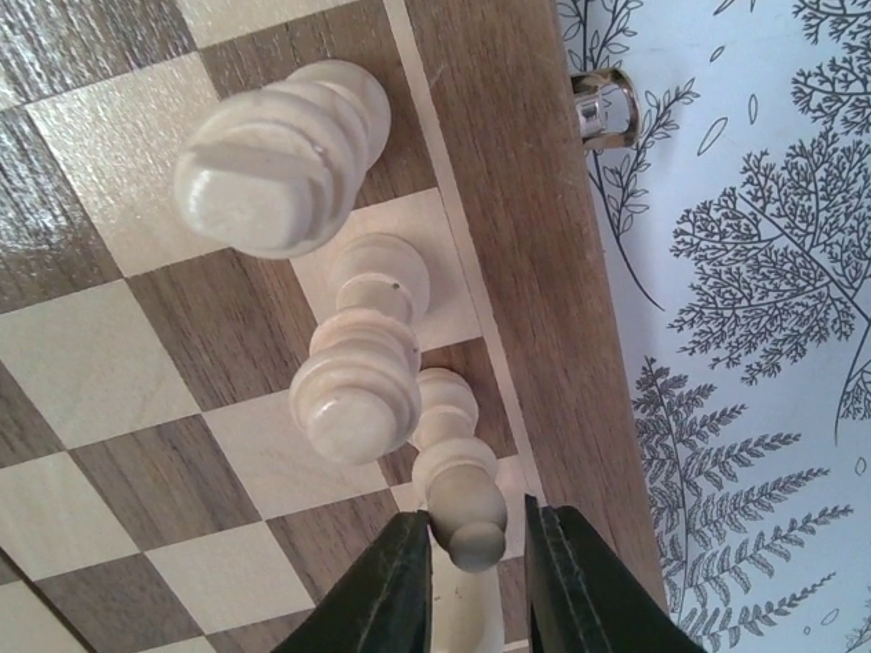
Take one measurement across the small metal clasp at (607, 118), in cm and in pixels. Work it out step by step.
Physical size ≈ 1.4 cm
Edges: (600, 71), (613, 148)
Size in pixels = √((613 − 600)² + (148 − 71)²) = 78 px
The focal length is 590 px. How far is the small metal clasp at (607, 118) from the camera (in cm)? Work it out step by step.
Depth = focal length × physical size / size in pixels = 590 × 1.4 / 78 = 10.6 cm
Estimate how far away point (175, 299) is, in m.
0.109
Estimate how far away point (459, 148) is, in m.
0.100
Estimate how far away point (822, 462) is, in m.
0.170
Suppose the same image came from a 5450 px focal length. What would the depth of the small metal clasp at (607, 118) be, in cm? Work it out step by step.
Depth = focal length × physical size / size in pixels = 5450 × 1.4 / 78 = 97.8 cm
